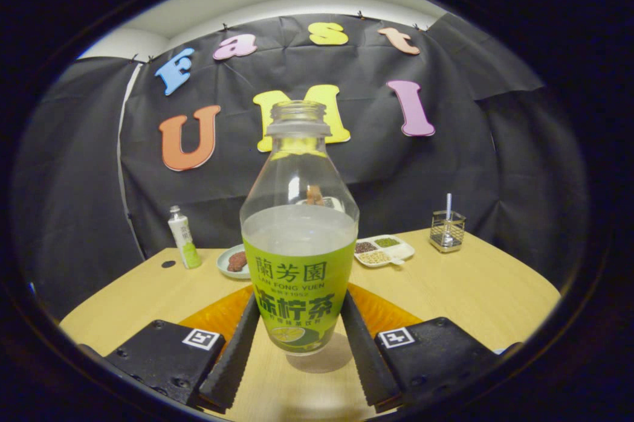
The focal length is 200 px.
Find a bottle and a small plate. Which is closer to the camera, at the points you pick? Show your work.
Bottle: pixel (300, 214), depth ≈ 8.4 cm
Small plate: pixel (222, 262), depth ≈ 48.5 cm
Depths: 8.4 < 48.5
Closer: bottle
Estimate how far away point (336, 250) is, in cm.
8.5
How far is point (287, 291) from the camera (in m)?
0.086
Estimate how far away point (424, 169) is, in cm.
62.8
